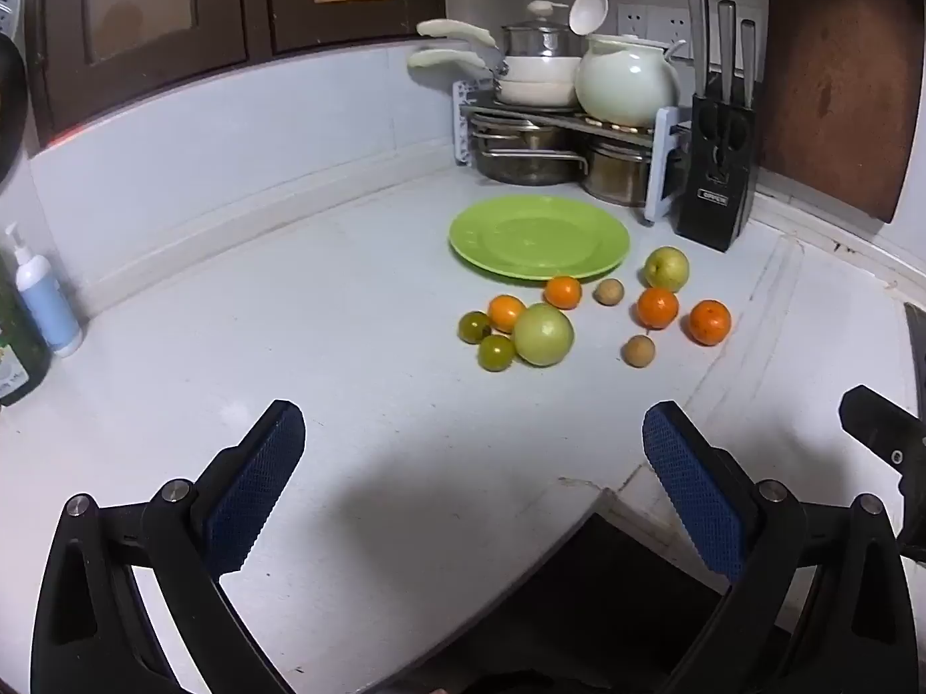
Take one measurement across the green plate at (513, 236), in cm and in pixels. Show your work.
True size ~ 22.2 cm
Edge pixels: (449, 237), (629, 237)
Size in the image = 629 - 449 = 180 px
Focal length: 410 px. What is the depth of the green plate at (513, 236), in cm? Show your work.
Depth = focal length * true size / size in the image = 410 * 22.2 / 180 = 50.6 cm
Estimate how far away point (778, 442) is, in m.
0.240
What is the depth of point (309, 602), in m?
0.171
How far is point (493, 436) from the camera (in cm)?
27.8
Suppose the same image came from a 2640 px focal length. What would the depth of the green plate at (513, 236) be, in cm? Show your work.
Depth = focal length * true size / size in the image = 2640 * 22.2 / 180 = 325.6 cm
